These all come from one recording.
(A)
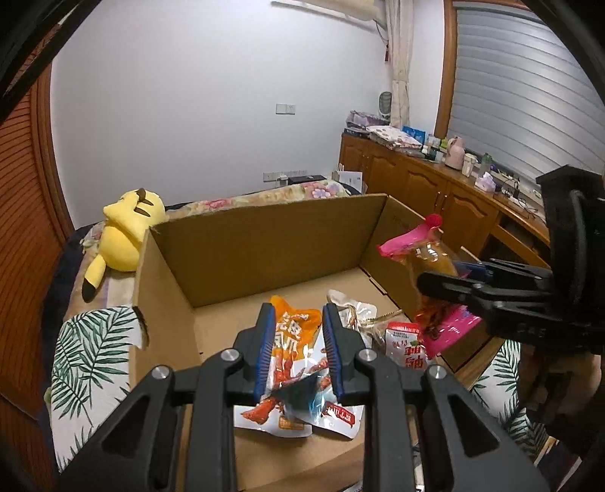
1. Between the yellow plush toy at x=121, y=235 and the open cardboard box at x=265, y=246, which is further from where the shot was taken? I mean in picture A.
I think the yellow plush toy.
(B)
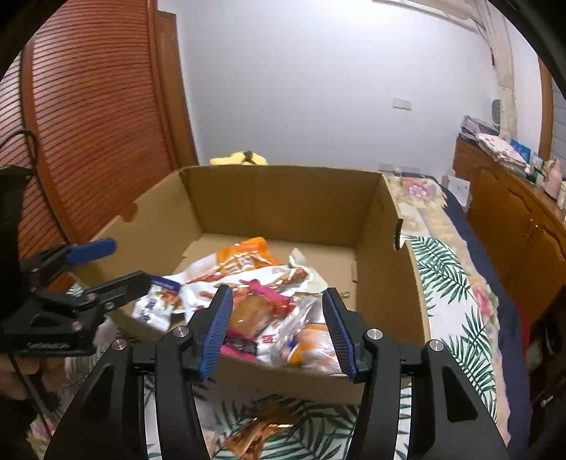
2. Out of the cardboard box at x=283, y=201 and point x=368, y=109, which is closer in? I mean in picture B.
The cardboard box at x=283, y=201.
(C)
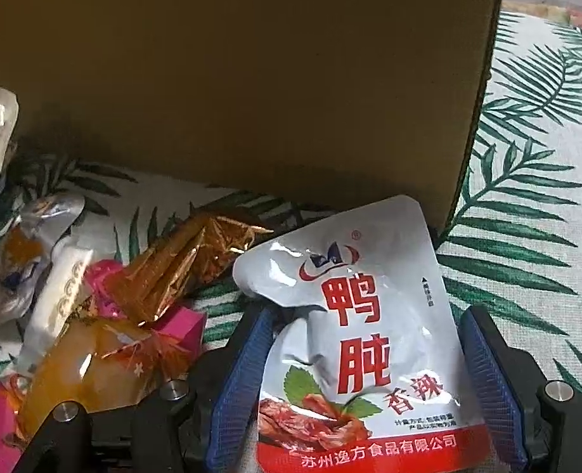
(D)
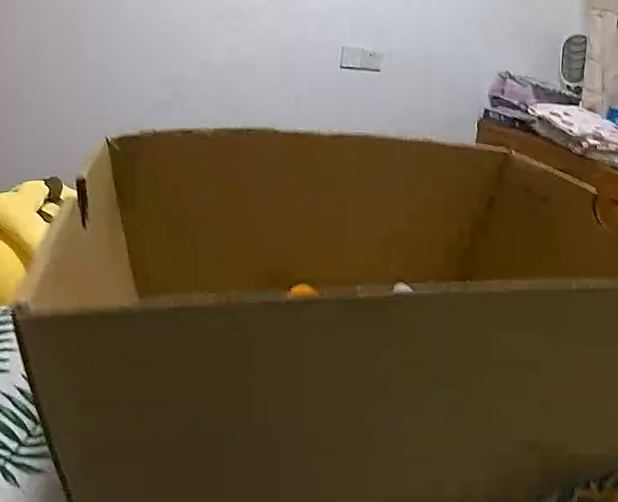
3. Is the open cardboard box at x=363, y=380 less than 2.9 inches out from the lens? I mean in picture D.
No.
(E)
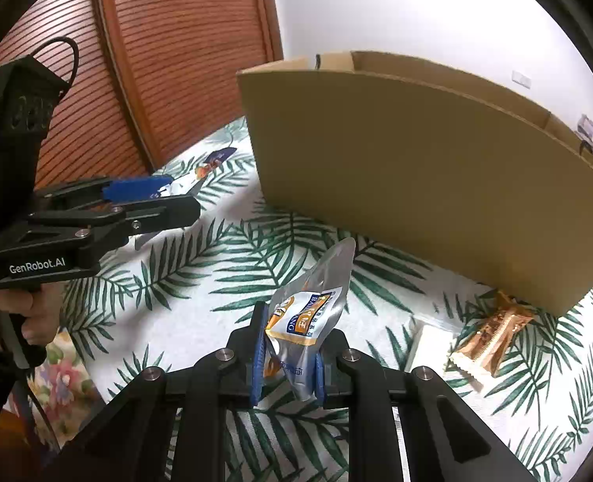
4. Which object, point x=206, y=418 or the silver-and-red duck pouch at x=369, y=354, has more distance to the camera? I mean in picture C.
The farther one is the silver-and-red duck pouch at x=369, y=354.
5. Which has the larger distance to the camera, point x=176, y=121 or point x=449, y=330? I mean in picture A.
Point x=176, y=121 is further.
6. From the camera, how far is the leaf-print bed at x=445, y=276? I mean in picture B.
Roughly 9.8 inches from the viewpoint.
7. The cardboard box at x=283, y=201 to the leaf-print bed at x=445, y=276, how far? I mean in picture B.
My estimate is 10.7 inches.
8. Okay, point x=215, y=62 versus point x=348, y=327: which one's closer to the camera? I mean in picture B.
Should be point x=348, y=327.
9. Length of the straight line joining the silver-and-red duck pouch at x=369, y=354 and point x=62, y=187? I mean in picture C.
Estimated: 7.4 inches.
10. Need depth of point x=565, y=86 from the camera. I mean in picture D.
The depth is 86.3 inches.
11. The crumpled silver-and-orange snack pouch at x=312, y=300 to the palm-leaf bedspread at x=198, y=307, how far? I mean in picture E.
Best guess: 3.8 inches.
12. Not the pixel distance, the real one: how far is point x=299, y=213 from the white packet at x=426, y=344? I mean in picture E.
~5.7 inches
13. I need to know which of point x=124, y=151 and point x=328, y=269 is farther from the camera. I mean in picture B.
Farther: point x=124, y=151
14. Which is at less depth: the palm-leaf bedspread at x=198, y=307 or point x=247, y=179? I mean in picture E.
Going with the palm-leaf bedspread at x=198, y=307.
